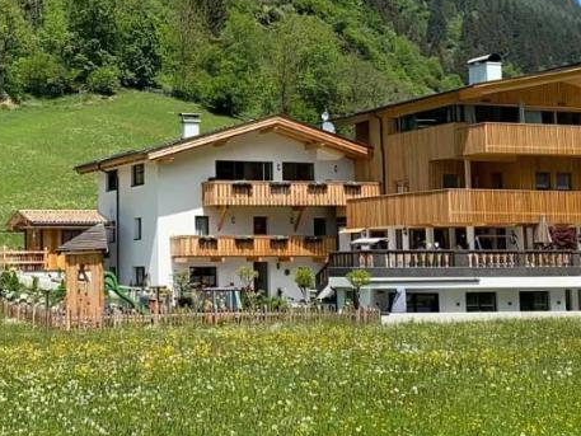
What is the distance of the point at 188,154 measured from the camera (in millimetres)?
47956

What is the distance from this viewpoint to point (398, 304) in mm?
40861

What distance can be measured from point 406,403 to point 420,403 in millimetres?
211

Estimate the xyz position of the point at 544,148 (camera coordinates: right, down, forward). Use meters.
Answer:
(11.15, -3.16, 46.84)

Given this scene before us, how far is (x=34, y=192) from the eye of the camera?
247 ft

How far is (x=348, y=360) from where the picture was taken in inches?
903

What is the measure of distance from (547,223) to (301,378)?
28.8 meters

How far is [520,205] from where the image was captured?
45.6m

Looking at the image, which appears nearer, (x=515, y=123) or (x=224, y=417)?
(x=224, y=417)

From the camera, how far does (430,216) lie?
44.5 meters

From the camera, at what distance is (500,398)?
17.1 m

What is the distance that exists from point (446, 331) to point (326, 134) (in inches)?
770

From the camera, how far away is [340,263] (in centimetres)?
4370

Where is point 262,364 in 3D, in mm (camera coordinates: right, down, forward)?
(-632, 3106, 22247)

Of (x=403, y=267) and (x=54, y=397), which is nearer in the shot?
(x=54, y=397)

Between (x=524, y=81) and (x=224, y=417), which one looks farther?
(x=524, y=81)

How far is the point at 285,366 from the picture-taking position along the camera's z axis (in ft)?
71.1

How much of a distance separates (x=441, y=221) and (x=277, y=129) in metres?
9.44

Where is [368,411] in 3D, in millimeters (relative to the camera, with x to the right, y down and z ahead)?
(1111, 2841, 15647)

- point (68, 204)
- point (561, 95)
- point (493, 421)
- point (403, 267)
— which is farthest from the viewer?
point (68, 204)

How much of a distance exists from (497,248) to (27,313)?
2234 cm

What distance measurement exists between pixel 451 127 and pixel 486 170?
3392 millimetres

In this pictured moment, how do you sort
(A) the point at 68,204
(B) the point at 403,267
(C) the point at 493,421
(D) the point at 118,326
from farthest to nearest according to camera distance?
(A) the point at 68,204, (B) the point at 403,267, (D) the point at 118,326, (C) the point at 493,421
